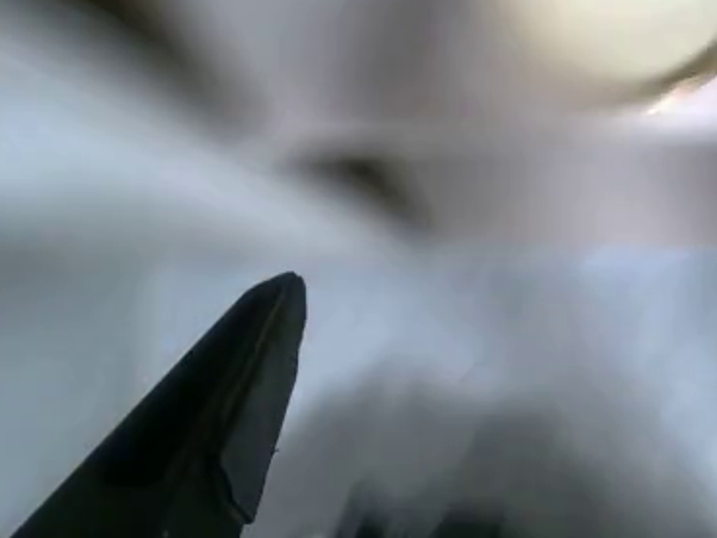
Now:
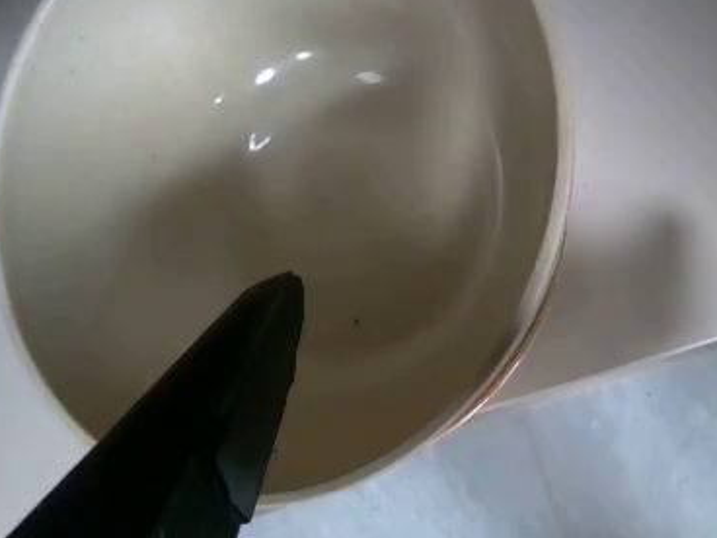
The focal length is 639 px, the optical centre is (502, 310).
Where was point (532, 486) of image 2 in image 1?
[554, 331]
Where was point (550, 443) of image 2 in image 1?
[581, 302]
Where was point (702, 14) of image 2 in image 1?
out of view
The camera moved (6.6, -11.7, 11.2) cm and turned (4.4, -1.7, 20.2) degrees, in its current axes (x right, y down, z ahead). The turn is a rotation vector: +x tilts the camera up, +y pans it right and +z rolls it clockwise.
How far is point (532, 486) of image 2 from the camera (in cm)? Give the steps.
In image 1: (554, 331)
Lens distortion: small
Without the rotation = (554, 331) rotated by (-4.4, 1.7, -20.2) degrees = (586, 357)
Shift in y = 357 - 486 = -129 px
Pixels from centre = 357 - 310 = 47 px
Depth = (focal length × move down - pixels from centre × move ahead) / shift = (639 × (-11.7) - 47 × 11.2) / (-129) = (-7476.3 - 526.4) / (-129) = -8002.7 / (-129) = 62.0 cm
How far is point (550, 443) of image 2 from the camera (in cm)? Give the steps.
In image 1: (581, 302)
Lens distortion: small
Without the rotation = (581, 302) rotated by (-4.4, 1.7, -20.2) degrees = (601, 320)
Shift in y = 320 - 443 = -123 px
Pixels from centre = 320 - 310 = 10 px
Depth = (focal length × move down - pixels from centre × move ahead) / shift = (639 × (-11.7) - 10 × 11.2) / (-123) = (-7476.3 - 112) / (-123) = -7588.3 / (-123) = 61.7 cm
